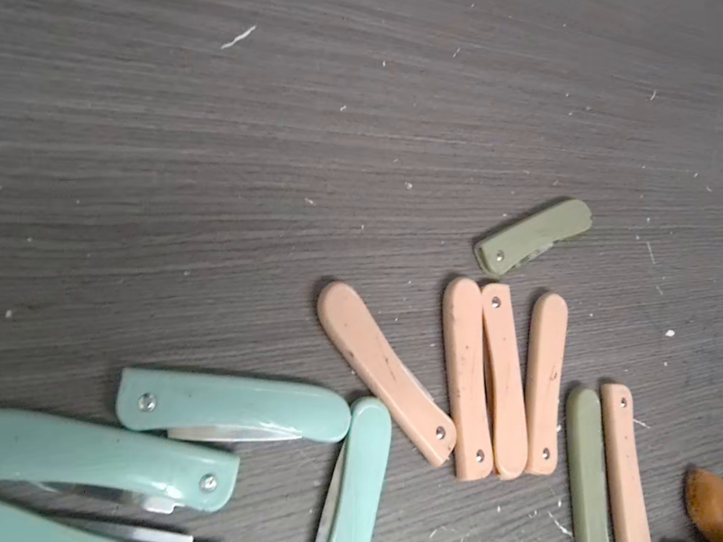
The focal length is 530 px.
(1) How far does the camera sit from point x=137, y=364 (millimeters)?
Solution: 220
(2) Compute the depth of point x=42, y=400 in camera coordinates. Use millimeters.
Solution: 203
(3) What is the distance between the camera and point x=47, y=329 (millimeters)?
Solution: 209
